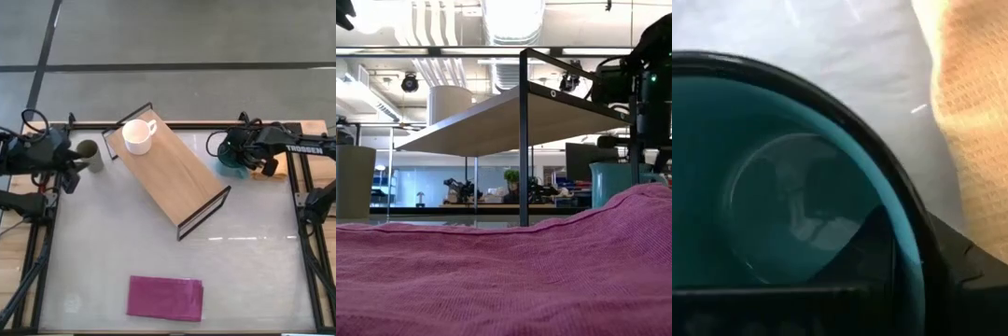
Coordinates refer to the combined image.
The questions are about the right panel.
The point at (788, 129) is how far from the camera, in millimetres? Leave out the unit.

141

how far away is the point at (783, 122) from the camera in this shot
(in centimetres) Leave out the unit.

13.5

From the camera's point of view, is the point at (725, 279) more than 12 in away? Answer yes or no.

No

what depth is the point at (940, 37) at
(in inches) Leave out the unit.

5.0

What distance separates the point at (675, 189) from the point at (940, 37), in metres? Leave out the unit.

0.127

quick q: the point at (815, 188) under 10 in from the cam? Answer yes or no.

Yes

